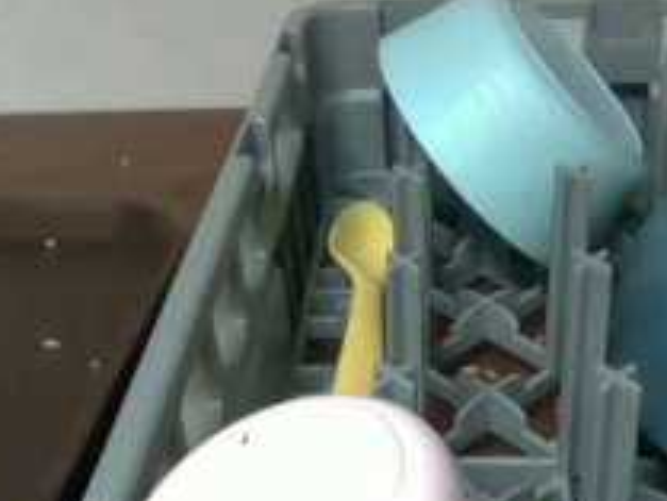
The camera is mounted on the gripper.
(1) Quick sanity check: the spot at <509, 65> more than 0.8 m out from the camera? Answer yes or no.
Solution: No.
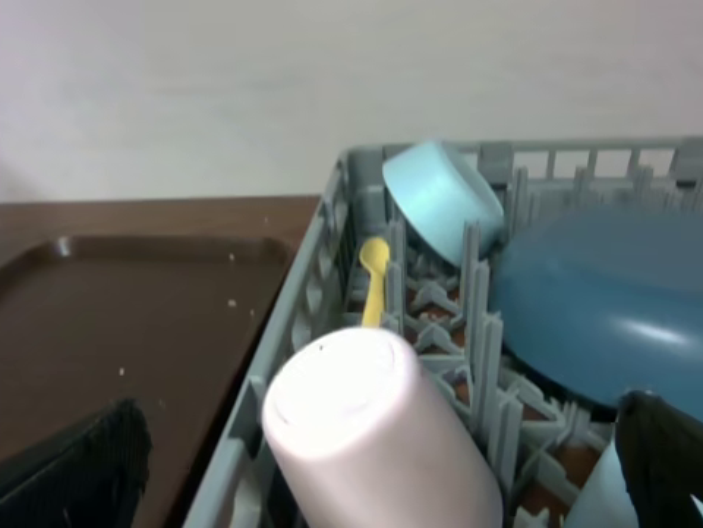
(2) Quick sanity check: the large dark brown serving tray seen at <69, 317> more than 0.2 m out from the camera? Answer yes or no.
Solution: Yes.
